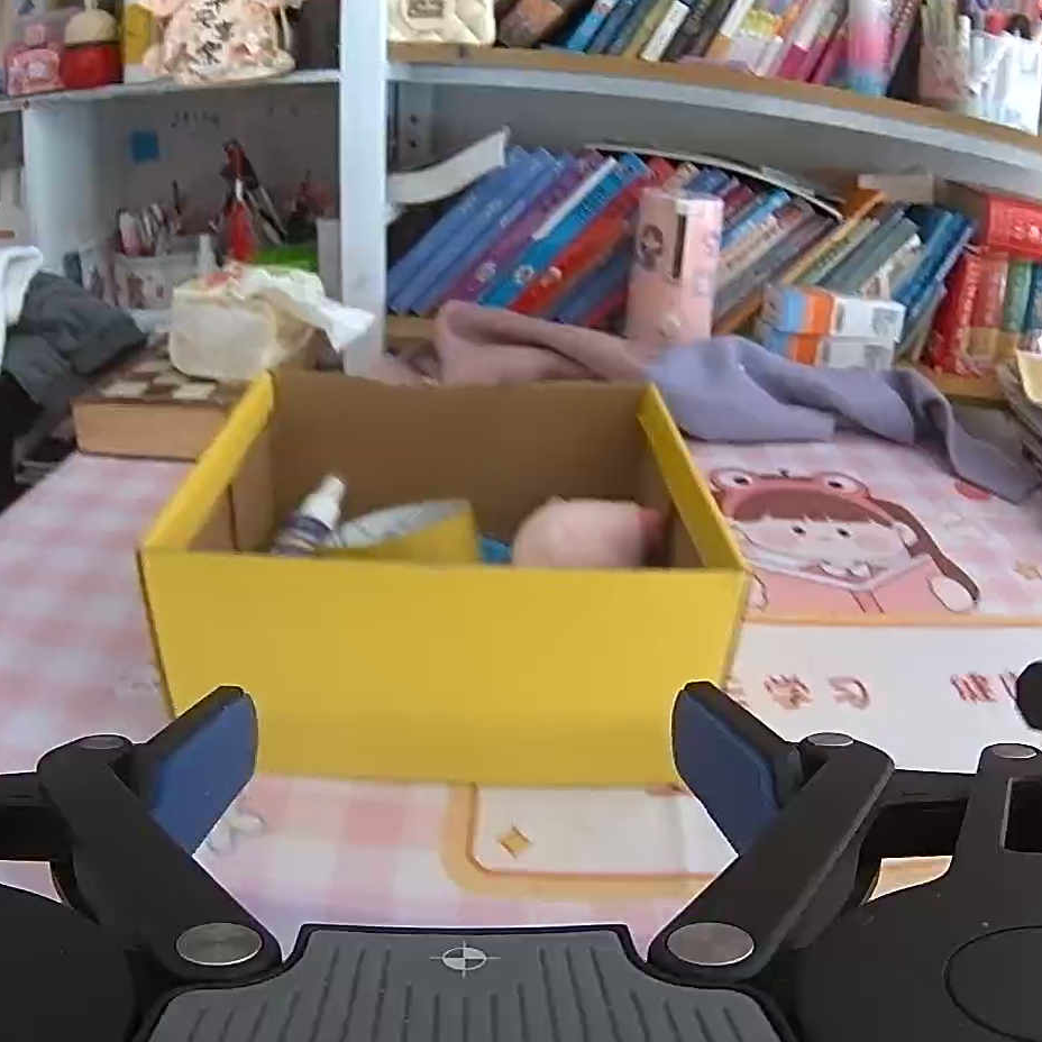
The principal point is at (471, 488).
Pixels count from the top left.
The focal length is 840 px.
Where would the small spray bottle be in the camera's coordinate system (x right, y forward, z up)? Give x, y, z in cm. (-9.1, 47.7, -1.2)
Locate the pink soft toy in 3D relative to the camera. Output x, y, z in cm, where the axes are x right, y forward, z up. (5.8, 42.0, -1.9)
